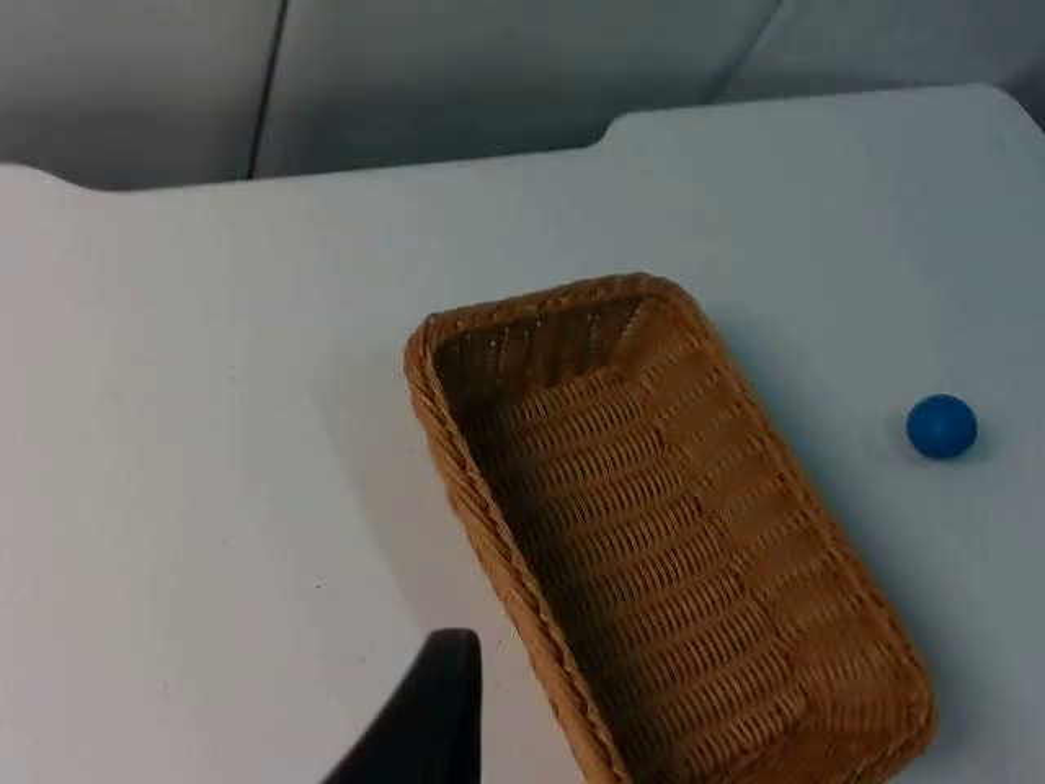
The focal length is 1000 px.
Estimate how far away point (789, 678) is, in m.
0.535
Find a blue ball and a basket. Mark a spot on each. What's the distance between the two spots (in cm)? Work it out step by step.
Blue ball: pixel (941, 423), depth ≈ 66.6 cm
Basket: pixel (709, 632), depth ≈ 54.1 cm
Gap across the image ≈ 20.7 cm
Depth gap = 66.6 − 54.1 = 12.5 cm
Total distance = √(gap across the image² + depth gap²) = √(20.7² + 12.5²) = 24.2 cm
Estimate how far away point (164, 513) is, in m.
0.484
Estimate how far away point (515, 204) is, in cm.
68.1
